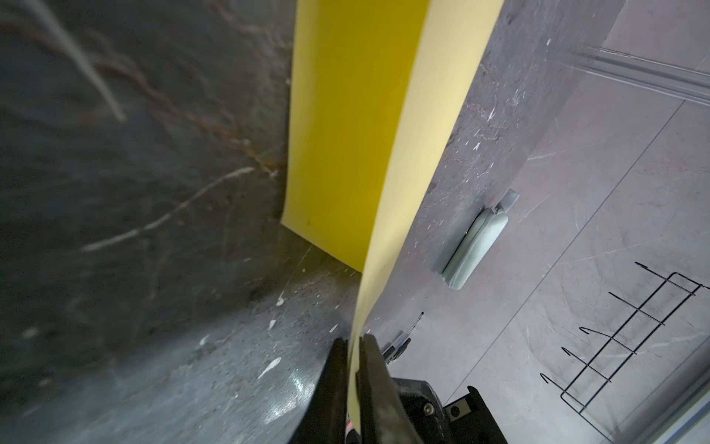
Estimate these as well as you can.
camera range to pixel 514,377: 64cm.
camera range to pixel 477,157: 22cm.
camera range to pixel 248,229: 7cm.
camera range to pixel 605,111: 57cm.
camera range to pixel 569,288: 59cm.
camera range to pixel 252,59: 5cm.
